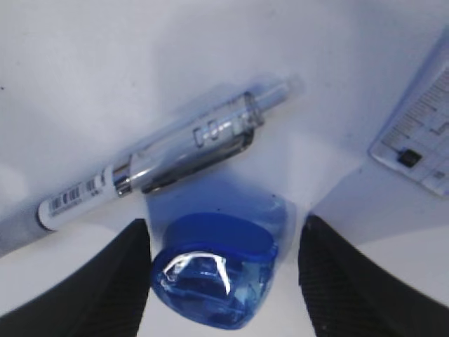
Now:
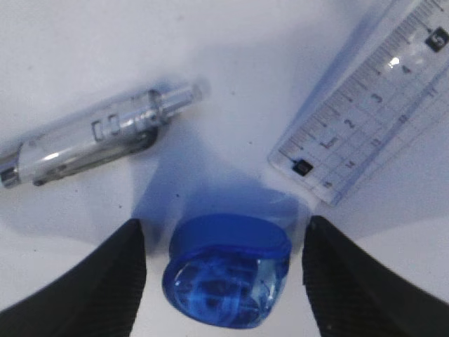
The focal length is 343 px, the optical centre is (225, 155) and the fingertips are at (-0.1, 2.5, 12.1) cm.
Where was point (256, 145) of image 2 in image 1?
[355, 138]
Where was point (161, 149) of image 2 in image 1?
[259, 148]
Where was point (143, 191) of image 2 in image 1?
[242, 192]
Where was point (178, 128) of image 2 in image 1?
[274, 127]
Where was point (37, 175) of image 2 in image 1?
[145, 183]
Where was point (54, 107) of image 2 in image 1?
[159, 116]
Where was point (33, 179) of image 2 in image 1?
[142, 187]
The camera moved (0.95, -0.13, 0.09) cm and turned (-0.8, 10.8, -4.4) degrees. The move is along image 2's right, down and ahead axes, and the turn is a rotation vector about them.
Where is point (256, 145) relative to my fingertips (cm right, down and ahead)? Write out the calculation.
Match in image 1: (355, 138)
Lens distortion: small
With the camera's turn undone = (355, 138) rotated by (0.8, -10.8, 4.4) degrees = (286, 141)
Parallax in x = 286 - 256 = 30 px
Pixels from centre = 286 - 225 = 61 px
Depth = (focal length × move right - pixels from centre × move ahead) / parallax = (343 × 0.95 - 61 × 0.09) / 30 = (325.85 - 5.49) / 30 = 320.36 / 30 = 10.7 cm
Right of the camera = (x - centre x) × depth / focal length = (256 - 225) × 10.7 / 343 = 1.0 cm
Down from the camera = (y - centre y) × depth / focal length = (145 - 155) × 10.7 / 343 = -0.3 cm
Offset = (right, down, depth) - fingertips = (1.0, -0.3, 10.7) - (-0.1, 2.5, 12.1) = (1.1, -2.8, -1.4) cm
Would closing now pinch that exact spot? no
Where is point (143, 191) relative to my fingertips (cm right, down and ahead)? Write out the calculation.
Match in image 1: (242, 192)
Lens distortion: small
With the camera's turn undone = (242, 192) rotated by (0.8, -10.8, 4.4) degrees = (174, 186)
Parallax in x = 174 - 143 = 31 px
Pixels from centre = 174 - 225 = -51 px
Depth = (focal length × move right - pixels from centre × move ahead) / parallax = (343 × 0.95 - (-51) × 0.09) / 31 = (325.85 - (-4.59)) / 31 = 330.44 / 31 = 10.7 cm
Right of the camera = (x - centre x) × depth / focal length = (143 - 225) × 10.7 / 343 = -2.6 cm
Down from the camera = (y - centre y) × depth / focal length = (191 - 155) × 10.7 / 343 = 1.1 cm
Offset = (right, down, depth) - fingertips = (-2.6, 1.1, 10.7) - (-0.1, 2.5, 12.1) = (-2.5, -1.4, -1.4) cm
Would closing now pinch that exact spot? no
